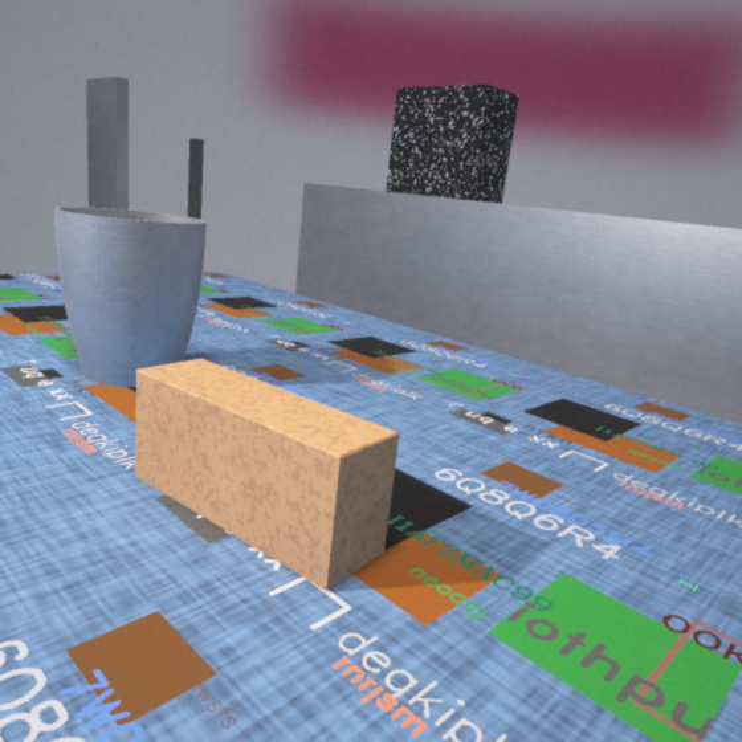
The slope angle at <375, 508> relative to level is 90 degrees.
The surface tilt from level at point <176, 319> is 81 degrees.
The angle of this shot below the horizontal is 16 degrees.
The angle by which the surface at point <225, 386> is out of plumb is 90 degrees.
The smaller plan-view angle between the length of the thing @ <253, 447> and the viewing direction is 55 degrees.
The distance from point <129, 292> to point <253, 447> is 194 millimeters.
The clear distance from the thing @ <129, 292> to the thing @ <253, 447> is 106 millimeters.
